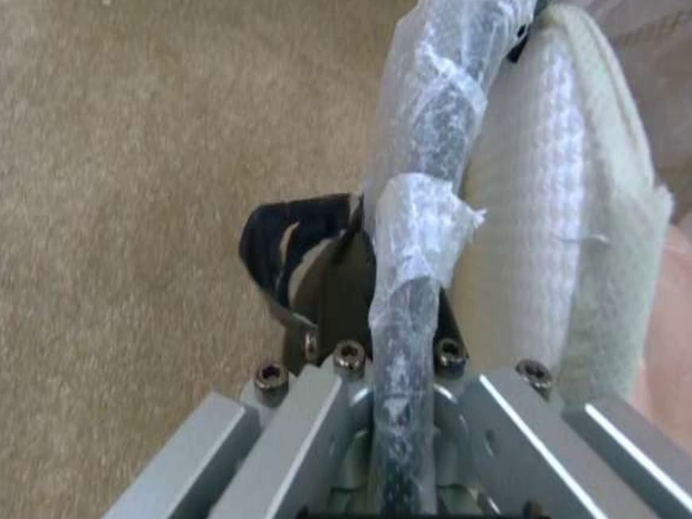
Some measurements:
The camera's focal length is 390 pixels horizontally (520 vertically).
how far between the spot at pixel <169, 382> and the spot at pixel <267, 31>
Answer in cm. Just the number.
Answer:
36.1
Is it more than 60 cm from the camera to the spot at pixel <171, 336>?
Answer:
No.
By how much does the camera's distance to the spot at pixel <130, 140> exceed its distance to the spot at pixel <573, 463>? Answer in cm. Just the number.
Answer:
33.4
Given 31 cm, is the spot at pixel <267, 31> nearer the camera than that?
Answer:
No.
From this vantage point, how far off is the spot at pixel <407, 329>? Answer in cm. Just the number.
Answer:
10.0
Compare the spot at pixel <338, 303> with the spot at pixel <169, 382>: which one is closer to the camera?
Answer:
spot at pixel <338, 303>
Report the point-to-point distance between the spot at pixel <130, 140> and the spot at pixel <171, 336>. Answer in cm. Just the number.
Answer:
16.6
